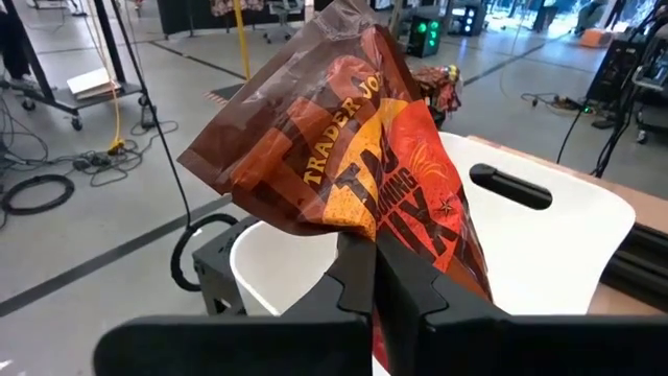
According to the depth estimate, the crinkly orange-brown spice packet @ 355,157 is 0.1 m from the camera.
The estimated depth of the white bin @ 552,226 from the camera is 0.2 m.
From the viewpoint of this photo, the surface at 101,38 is 2.4 m away.
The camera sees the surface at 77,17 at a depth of 4.5 m.
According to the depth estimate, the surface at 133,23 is 4.5 m from the camera.
